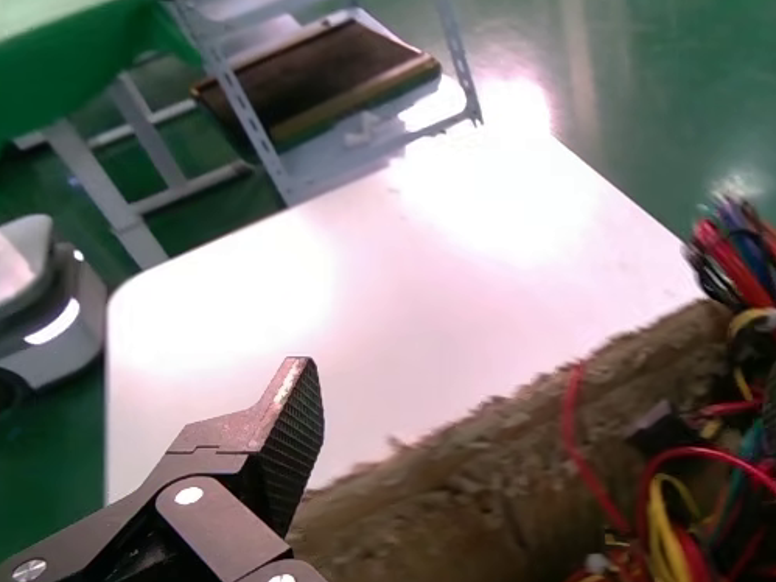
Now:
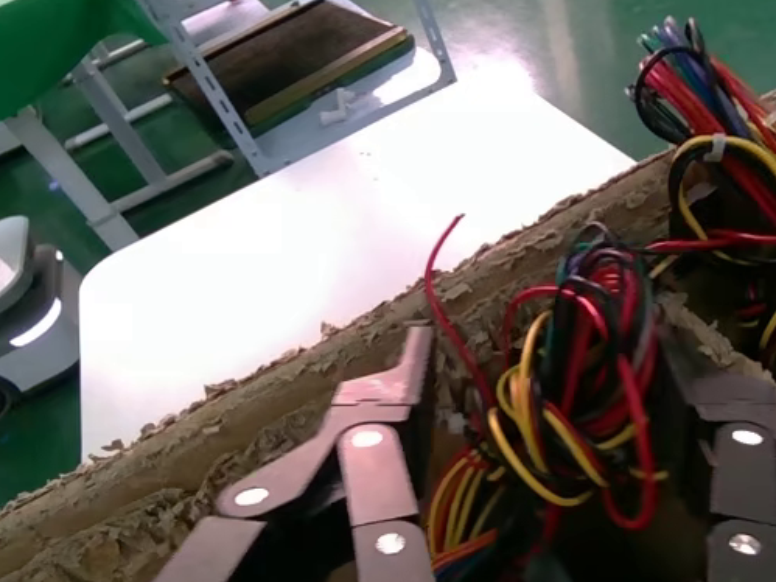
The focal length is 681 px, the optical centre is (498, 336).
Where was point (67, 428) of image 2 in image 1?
[81, 428]
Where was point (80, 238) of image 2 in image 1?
[97, 237]
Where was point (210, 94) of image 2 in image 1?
[240, 111]
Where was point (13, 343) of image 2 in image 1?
[28, 340]
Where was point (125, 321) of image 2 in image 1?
[152, 343]
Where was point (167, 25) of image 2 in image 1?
[203, 45]
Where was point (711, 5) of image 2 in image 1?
[732, 44]
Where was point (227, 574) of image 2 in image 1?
on the gripper
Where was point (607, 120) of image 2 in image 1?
[625, 154]
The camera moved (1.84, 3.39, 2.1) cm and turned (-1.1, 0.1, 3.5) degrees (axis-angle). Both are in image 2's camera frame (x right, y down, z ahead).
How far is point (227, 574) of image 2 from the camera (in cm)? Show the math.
Same point in image 1: it moves with the camera, so can't triangulate
Depth ≈ 8.8 cm
